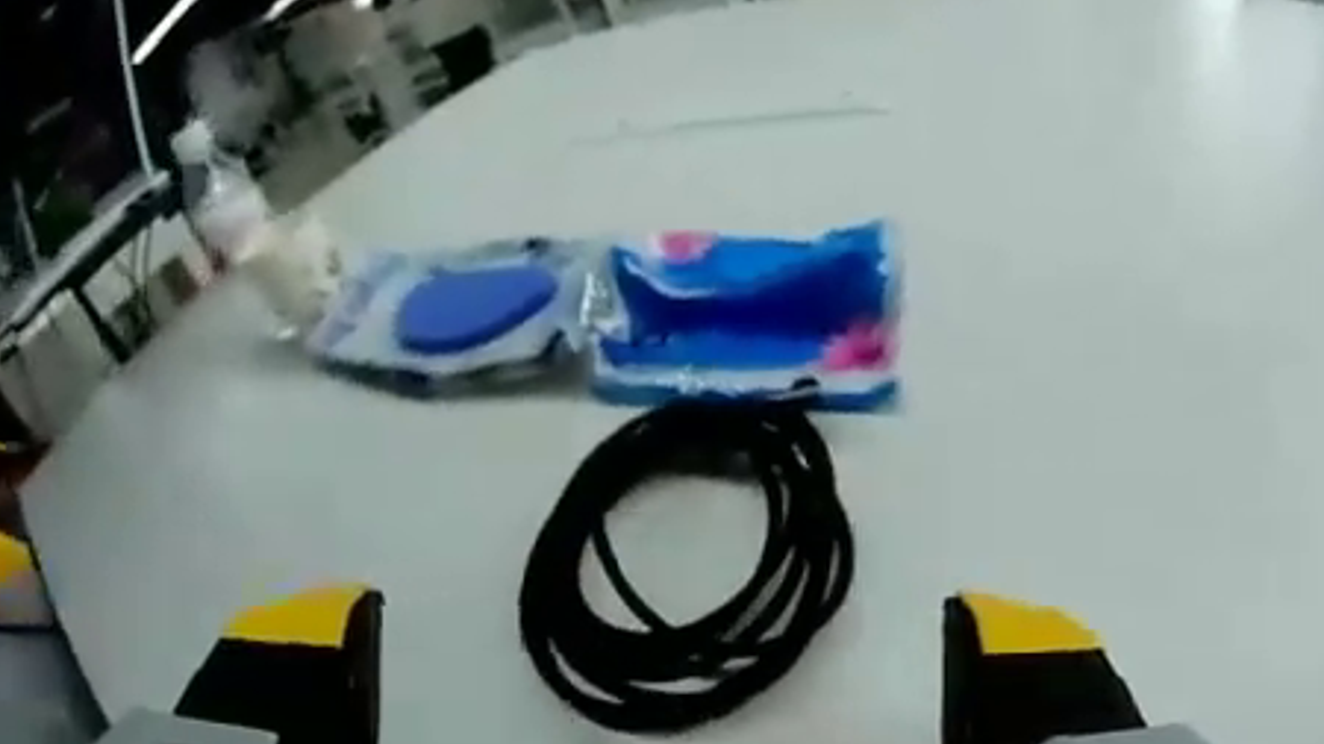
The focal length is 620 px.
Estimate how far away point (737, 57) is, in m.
0.661
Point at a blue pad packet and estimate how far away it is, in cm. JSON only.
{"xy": [698, 313], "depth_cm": 26.6}
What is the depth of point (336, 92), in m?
4.226
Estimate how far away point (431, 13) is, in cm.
292.8
